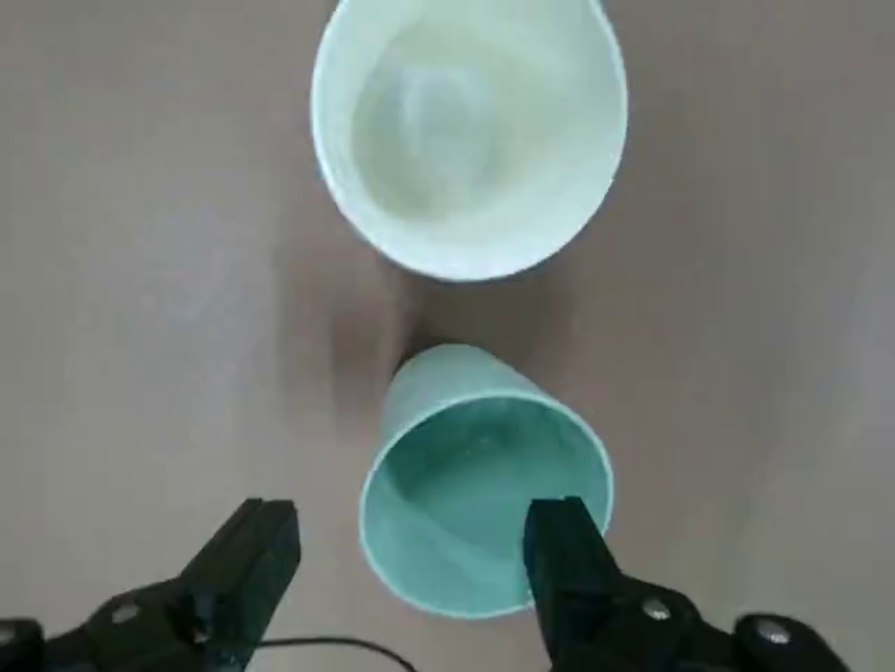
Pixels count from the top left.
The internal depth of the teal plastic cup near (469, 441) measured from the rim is 84 mm.
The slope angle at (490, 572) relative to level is 80 deg.
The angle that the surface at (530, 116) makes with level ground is 82 deg.
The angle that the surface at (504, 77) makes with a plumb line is 8 deg.
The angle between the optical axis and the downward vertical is 17 deg.
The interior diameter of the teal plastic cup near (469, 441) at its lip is 71 mm.
